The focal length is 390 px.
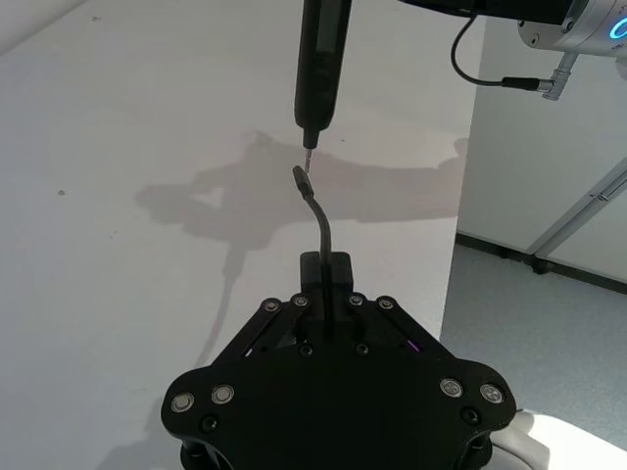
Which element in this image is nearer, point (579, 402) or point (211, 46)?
point (211, 46)

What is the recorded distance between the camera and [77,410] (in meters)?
0.229

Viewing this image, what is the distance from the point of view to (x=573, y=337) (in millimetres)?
1012

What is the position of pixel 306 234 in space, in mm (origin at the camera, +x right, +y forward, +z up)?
(-7, 321, 4)

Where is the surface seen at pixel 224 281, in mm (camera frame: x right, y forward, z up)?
(-66, 288, -31)

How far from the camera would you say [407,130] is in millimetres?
409

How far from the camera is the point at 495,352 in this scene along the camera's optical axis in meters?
0.966

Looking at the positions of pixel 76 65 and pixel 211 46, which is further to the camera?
pixel 211 46

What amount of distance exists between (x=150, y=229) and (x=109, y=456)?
0.517 ft

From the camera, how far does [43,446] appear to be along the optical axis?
0.218 meters

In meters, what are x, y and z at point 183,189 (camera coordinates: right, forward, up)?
(-0.111, 0.330, 0.043)

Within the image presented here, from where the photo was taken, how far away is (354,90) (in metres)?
0.436

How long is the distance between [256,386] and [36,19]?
1.681ft

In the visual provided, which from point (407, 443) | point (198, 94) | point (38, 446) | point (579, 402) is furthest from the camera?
point (579, 402)

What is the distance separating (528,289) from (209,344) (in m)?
1.059

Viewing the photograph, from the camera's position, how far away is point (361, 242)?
0.323 metres

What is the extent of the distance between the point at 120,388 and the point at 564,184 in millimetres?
937

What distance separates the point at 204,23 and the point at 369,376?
500mm

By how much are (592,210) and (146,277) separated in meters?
0.969

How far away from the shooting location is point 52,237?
28.9 centimetres

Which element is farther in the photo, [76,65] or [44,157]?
[76,65]

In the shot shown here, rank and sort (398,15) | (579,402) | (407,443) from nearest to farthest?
(407,443), (398,15), (579,402)

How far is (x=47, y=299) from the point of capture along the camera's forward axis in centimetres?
26.3
